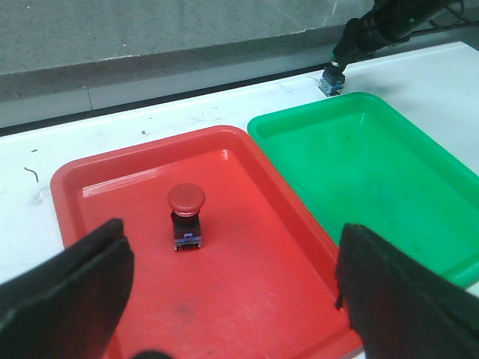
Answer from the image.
Prompt: Hey, how wide's the red button in inches?
Response: 1.4 in.

Prompt: distance camera the red tray at pixel (251, 295)
Answer in inches.
Response: 15.2 in.

Prompt: Determine the distance from the green tray at pixel (360, 164) to the red button at pixel (185, 196). Answer in inches.
Response: 11.6 in.

